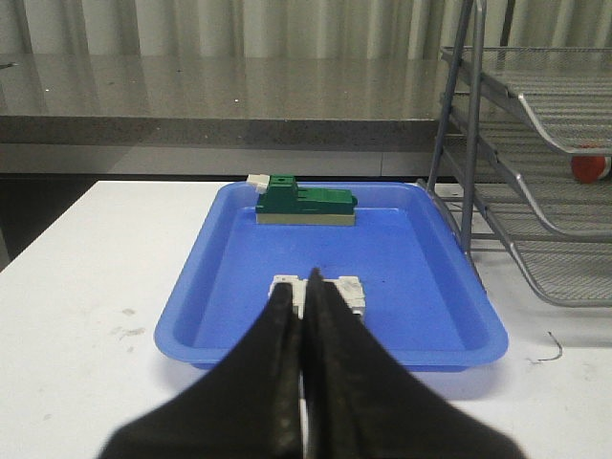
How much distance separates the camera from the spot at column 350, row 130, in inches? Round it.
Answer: 26 inches
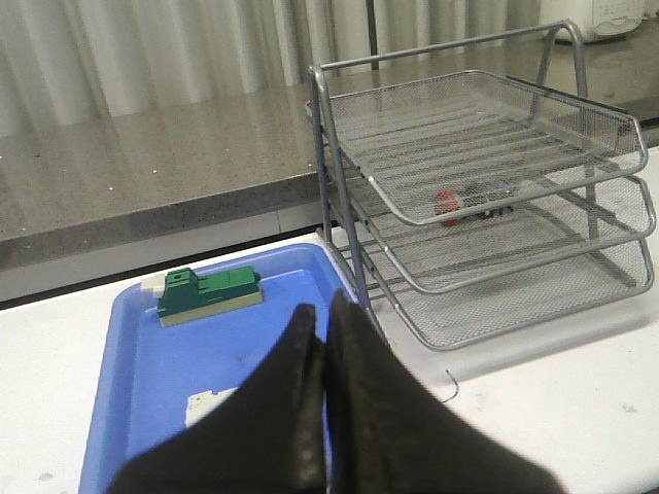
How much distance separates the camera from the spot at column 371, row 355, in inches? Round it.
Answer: 4 inches
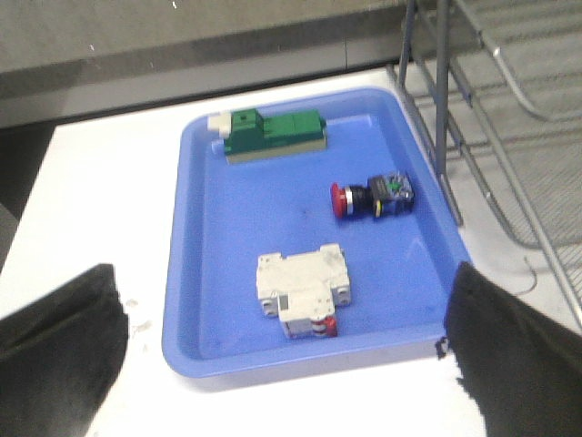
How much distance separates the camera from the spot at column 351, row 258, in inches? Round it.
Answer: 16 inches
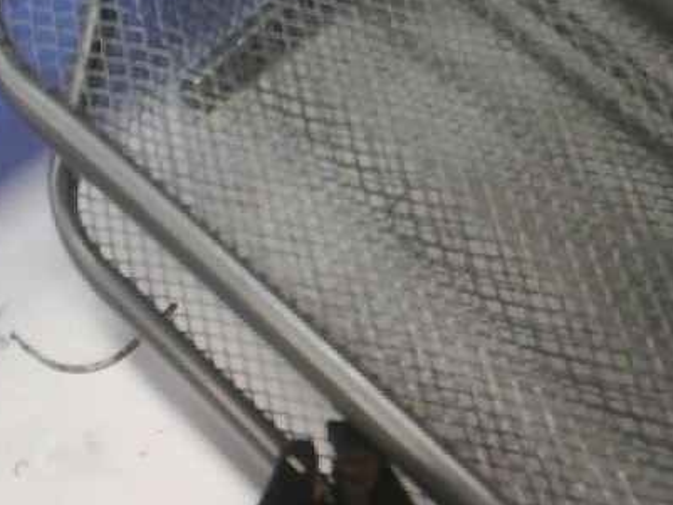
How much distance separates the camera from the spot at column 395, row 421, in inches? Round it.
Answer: 4 inches
